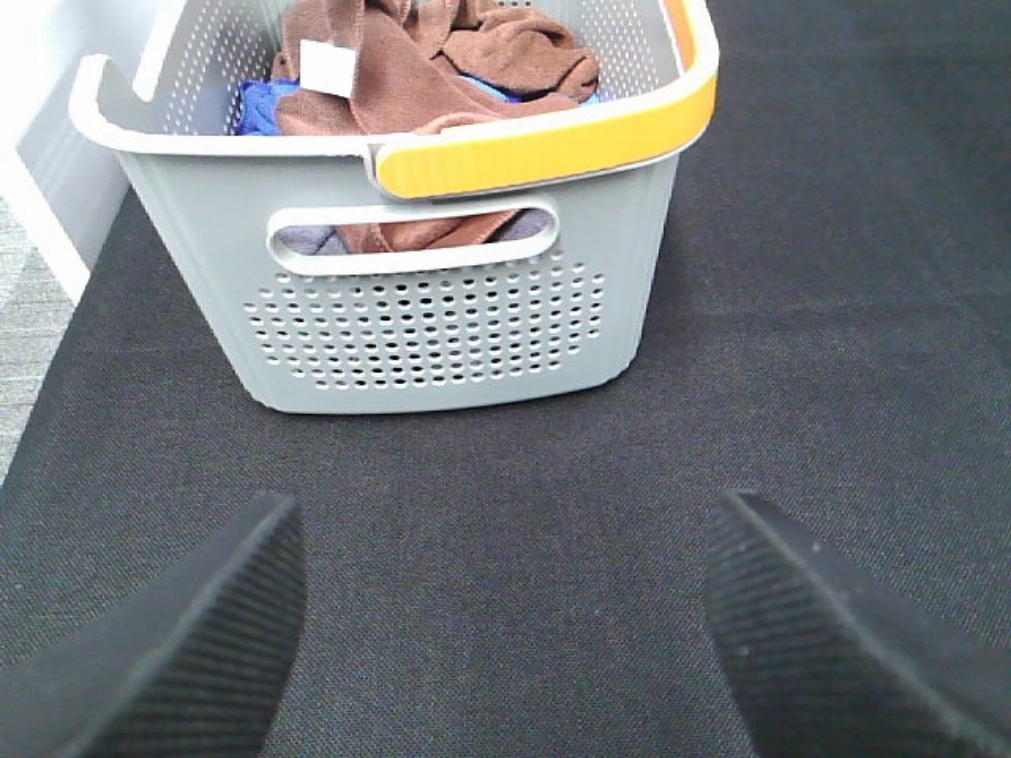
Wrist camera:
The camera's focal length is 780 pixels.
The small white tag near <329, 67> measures 3.3 centimetres across.
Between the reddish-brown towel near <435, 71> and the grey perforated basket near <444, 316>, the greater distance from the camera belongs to the reddish-brown towel.
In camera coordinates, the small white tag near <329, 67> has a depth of 44.8 centimetres.
